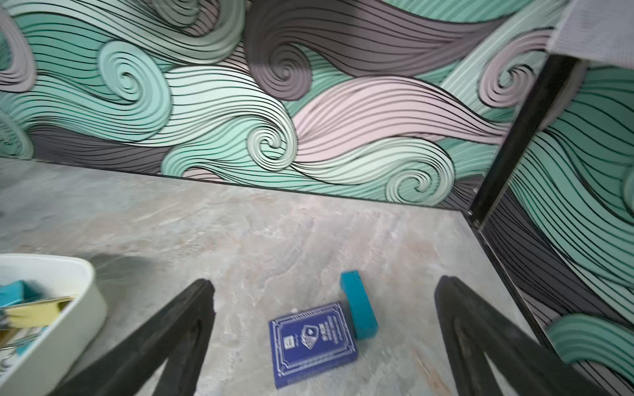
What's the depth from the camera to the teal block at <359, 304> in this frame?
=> ~29.2 centimetres.
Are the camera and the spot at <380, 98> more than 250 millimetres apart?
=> Yes.
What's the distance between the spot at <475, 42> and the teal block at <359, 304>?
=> ~41.5 centimetres.
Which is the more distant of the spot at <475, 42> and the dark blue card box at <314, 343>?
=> The spot at <475, 42>.
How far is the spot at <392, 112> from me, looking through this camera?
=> ~43.0 centimetres.
